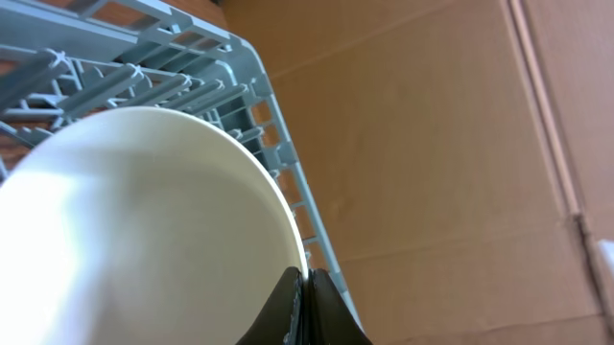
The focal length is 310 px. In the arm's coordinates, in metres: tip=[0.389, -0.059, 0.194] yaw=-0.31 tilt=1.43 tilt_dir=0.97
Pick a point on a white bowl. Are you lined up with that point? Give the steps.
White bowl: at (150, 239)
Going straight down, the gripper lands at: (116, 329)
Error right in the image ≈ -0.012 m (measured parallel to the ground, though from here the point appears right of the landing spot)
Error up in the image ≈ 0.031 m
Image right, in the arm's axes = (cos(yaw), sin(yaw)) = (cos(-0.31), sin(-0.31)) = (0.952, -0.305)
Image up, in the arm's axes = (-sin(yaw), cos(yaw)) = (0.305, 0.952)
Move = error right × image right + error up × image up = -0.012 × (0.952, -0.305) + 0.031 × (0.305, 0.952) = (-0.002, 0.033) m
Goal = tip + move = (0.389, -0.059) + (-0.002, 0.033) = (0.387, -0.026) m
Length of the move = √((-0.002)² + 0.033²) = 0.033 m
Lined up (within 0.02 m)? 0.033 ≥ 0.02, so no
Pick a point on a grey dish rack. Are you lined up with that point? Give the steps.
Grey dish rack: at (167, 61)
Going straight down, the gripper lands at: (116, 329)
Error right in the image ≈ -0.024 m (measured parallel to the ground, though from here the point appears right of the landing spot)
Error up in the image ≈ 0.273 m
Image right, in the arm's axes = (cos(yaw), sin(yaw)) = (cos(-0.31), sin(-0.31)) = (0.952, -0.305)
Image up, in the arm's axes = (-sin(yaw), cos(yaw)) = (0.305, 0.952)
Move = error right × image right + error up × image up = -0.024 × (0.952, -0.305) + 0.273 × (0.305, 0.952) = (0.060, 0.267) m
Goal = tip + move = (0.389, -0.059) + (0.060, 0.267) = (0.449, 0.208) m
Length of the move = √(0.060² + 0.267²) = 0.274 m
Lined up (within 0.02 m)? 0.274 ≥ 0.02, so no
